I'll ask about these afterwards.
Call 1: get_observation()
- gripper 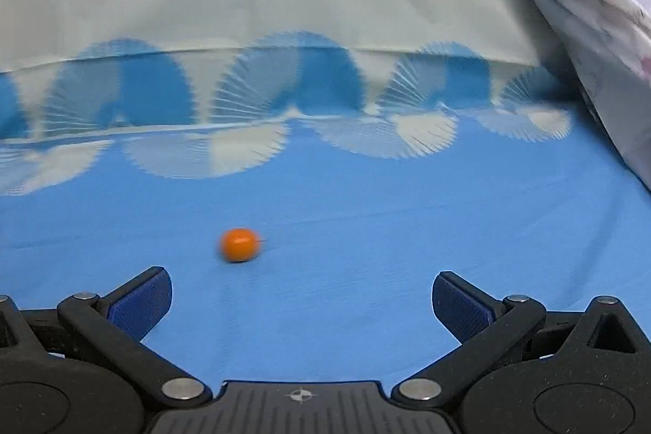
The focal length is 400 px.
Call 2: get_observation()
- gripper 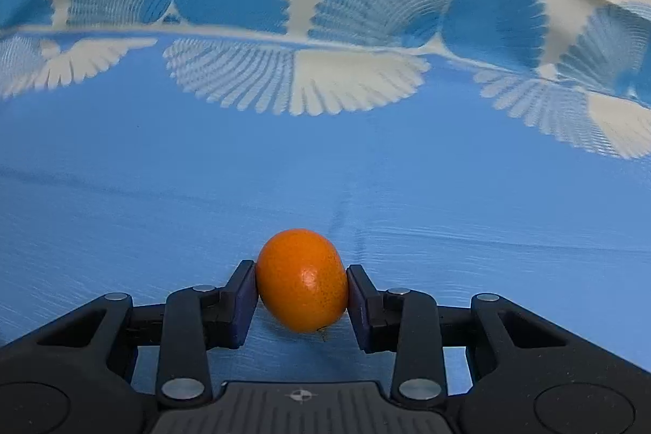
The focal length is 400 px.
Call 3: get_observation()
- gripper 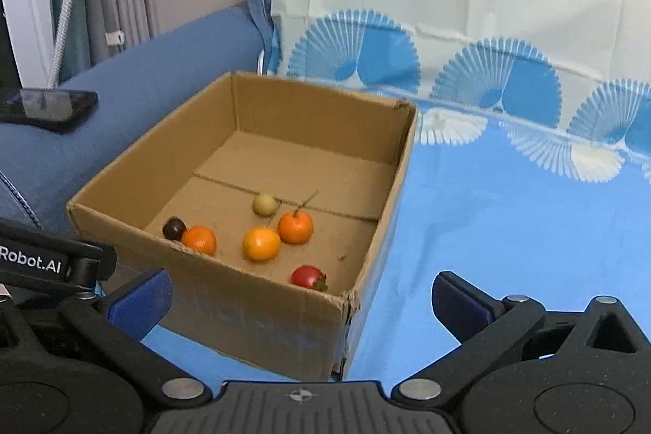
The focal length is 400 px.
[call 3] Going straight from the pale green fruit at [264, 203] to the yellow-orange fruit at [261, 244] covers 8.1 centimetres.
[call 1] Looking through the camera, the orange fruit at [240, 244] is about 39.7 centimetres away.
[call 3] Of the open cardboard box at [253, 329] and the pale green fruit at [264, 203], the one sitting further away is the pale green fruit.
